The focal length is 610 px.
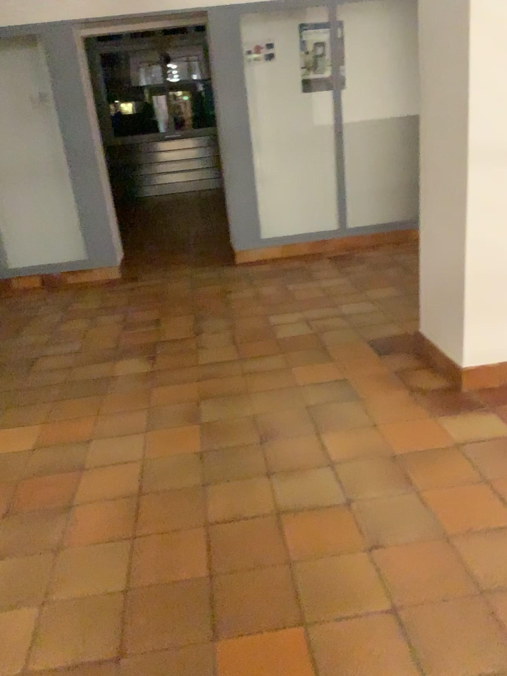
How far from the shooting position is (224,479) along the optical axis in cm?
237

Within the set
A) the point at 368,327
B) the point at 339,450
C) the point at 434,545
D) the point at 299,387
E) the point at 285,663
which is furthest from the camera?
the point at 368,327

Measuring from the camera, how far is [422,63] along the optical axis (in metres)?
2.60

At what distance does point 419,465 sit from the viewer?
2.32 m

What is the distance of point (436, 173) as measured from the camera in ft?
9.22

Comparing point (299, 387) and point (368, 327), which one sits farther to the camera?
point (368, 327)

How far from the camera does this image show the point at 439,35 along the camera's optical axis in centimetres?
247

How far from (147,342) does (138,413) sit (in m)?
1.03

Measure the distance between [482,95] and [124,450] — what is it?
6.97 ft

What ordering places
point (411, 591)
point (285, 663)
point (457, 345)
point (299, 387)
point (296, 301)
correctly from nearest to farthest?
1. point (285, 663)
2. point (411, 591)
3. point (457, 345)
4. point (299, 387)
5. point (296, 301)

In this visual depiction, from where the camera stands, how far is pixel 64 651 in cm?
167

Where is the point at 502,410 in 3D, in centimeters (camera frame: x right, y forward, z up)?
(107, 259, -31)

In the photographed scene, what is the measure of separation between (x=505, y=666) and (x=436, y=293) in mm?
1894

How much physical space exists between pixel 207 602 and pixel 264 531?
345 mm

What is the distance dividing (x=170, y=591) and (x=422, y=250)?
2062mm

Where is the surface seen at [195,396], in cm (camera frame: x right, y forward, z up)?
(-29, 309, -30)

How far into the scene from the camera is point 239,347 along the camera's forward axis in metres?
3.67

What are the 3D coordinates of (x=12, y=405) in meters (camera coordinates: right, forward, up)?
(-1.28, 3.23, -0.36)

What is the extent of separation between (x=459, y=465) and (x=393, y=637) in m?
0.86

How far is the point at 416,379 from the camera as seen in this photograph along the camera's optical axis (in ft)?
9.82

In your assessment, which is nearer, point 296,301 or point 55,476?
point 55,476

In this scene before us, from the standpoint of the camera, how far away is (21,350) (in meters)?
4.02

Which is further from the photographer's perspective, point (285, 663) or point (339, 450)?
point (339, 450)
